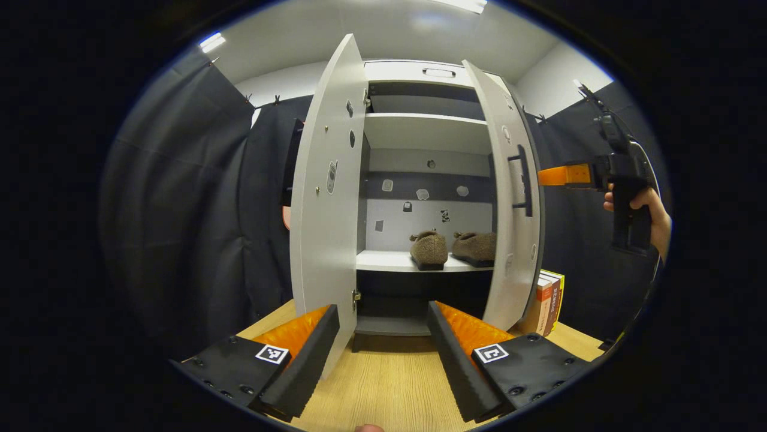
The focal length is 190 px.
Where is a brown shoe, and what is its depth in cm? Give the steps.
Pixel: (429, 246)
Edge pixels: (410, 251), (446, 249)
Apparent size = √((446 − 410)² + (251 − 249)²) = 36 px
True size ≈ 8.4 cm
Depth = focal length × true size / apparent size = 190 × 8.4 / 36 = 44.3 cm
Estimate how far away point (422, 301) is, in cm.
63.4
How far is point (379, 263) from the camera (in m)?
0.48
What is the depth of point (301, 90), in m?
0.97
